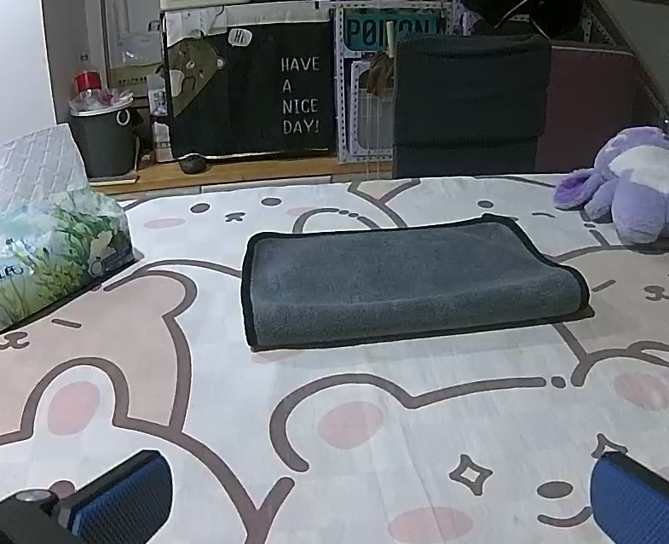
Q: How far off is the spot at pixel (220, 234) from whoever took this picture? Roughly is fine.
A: The spot at pixel (220, 234) lies at roughly 27 inches from the camera.
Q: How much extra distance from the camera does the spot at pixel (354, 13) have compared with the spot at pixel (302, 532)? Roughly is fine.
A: Depth-wise, the spot at pixel (354, 13) exceeds the spot at pixel (302, 532) by 68 inches.
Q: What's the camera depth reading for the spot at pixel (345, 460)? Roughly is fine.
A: In this image, the depth of the spot at pixel (345, 460) is roughly 16 inches.
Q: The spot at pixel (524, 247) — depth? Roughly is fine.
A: The distance between the camera and the spot at pixel (524, 247) comes out to 25 inches.
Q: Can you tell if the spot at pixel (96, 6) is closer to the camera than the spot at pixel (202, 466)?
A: no
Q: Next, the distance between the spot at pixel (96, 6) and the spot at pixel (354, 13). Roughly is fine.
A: The Euclidean distance from the spot at pixel (96, 6) to the spot at pixel (354, 13) measures 42 inches.
